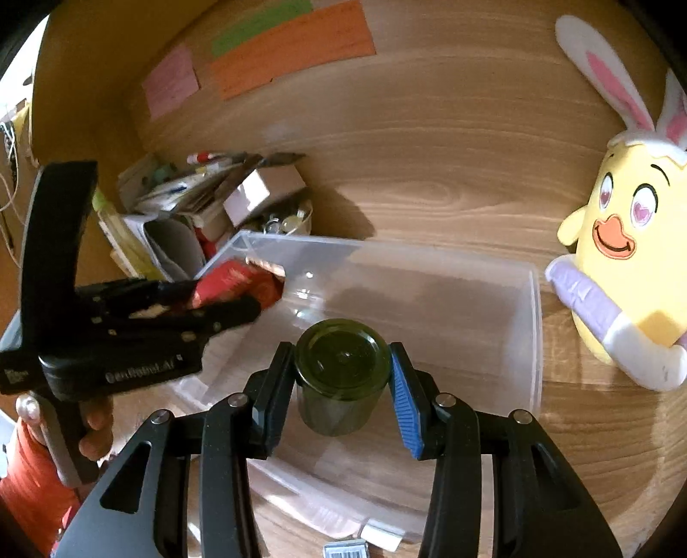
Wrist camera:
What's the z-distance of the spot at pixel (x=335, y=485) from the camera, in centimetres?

The estimated depth of the spot at pixel (x=335, y=485) from the camera is 13.5cm.

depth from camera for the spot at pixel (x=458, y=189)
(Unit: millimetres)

Relative to the camera, the spot at pixel (x=458, y=189) sits at a depth of 236mm.

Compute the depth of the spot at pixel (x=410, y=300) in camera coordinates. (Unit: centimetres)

The z-distance from the camera to the spot at pixel (x=410, y=300) is 20.9cm.

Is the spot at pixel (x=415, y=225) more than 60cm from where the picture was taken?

no

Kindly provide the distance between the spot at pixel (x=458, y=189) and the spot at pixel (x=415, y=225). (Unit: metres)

The spot at pixel (x=458, y=189) and the spot at pixel (x=415, y=225) are 0.069m apart.

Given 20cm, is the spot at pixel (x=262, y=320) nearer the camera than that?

no

